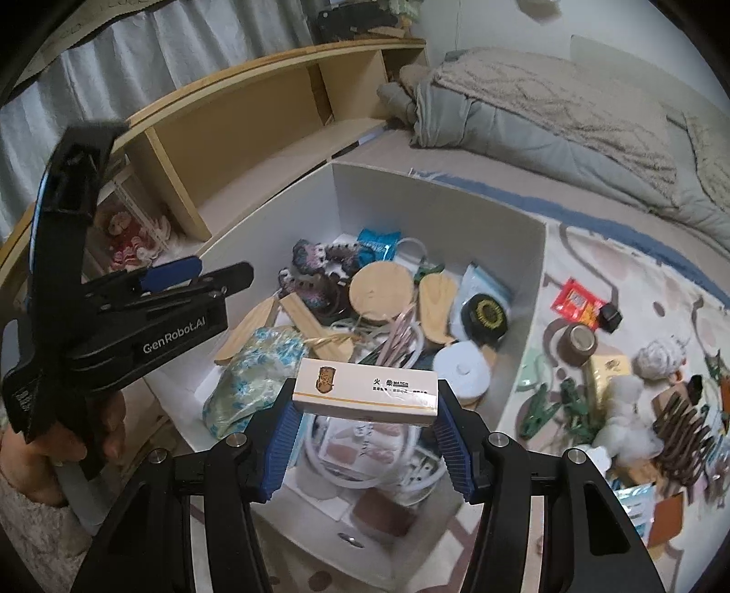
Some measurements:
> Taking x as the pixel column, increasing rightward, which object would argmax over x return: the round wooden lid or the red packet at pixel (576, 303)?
The red packet
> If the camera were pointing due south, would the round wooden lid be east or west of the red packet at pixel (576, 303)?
East
